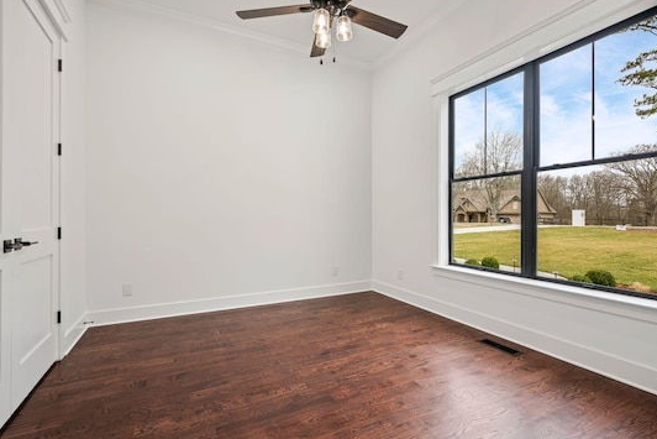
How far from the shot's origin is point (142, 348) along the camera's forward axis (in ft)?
8.89

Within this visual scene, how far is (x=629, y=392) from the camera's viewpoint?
79.3 inches

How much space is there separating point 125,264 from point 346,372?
256 cm

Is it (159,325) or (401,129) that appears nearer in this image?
(159,325)

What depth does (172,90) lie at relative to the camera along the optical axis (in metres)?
3.45

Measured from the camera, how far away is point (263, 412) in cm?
184

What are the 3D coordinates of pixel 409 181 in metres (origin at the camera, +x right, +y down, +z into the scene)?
(1.04, -0.50, 3.99)

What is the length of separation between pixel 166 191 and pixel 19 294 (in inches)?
68.4

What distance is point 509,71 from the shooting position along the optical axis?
298cm

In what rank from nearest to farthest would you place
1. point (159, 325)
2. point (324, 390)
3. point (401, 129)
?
point (324, 390), point (159, 325), point (401, 129)

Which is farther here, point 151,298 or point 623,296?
point 151,298

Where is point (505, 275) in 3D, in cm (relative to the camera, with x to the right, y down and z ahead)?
(170, 52, 300)

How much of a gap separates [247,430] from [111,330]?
2191 mm

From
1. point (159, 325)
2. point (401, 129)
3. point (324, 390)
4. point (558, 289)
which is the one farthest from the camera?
point (401, 129)

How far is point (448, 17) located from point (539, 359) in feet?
11.2

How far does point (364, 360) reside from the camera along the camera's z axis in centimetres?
248

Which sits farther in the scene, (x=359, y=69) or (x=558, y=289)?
(x=359, y=69)

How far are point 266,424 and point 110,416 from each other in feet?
2.94

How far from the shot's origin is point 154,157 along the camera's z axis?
3406 mm

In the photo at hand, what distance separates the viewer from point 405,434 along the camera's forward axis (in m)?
1.64

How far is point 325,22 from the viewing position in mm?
2285

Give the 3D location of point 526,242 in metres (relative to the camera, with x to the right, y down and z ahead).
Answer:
(1.80, 0.21, 2.84)

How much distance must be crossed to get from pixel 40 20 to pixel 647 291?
458 centimetres
